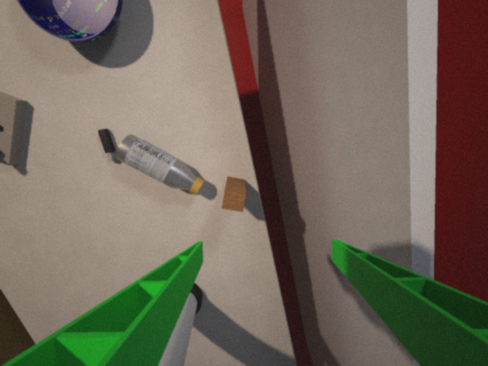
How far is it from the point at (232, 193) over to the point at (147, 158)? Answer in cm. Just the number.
14.9

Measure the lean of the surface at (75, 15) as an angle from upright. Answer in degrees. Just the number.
90

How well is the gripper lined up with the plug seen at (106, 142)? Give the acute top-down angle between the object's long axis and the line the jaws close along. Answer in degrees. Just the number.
81

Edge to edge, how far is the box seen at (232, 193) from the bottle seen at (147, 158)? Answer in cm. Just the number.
3.8

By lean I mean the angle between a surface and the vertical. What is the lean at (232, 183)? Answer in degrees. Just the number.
0

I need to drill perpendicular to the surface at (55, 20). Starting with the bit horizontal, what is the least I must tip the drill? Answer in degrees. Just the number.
40

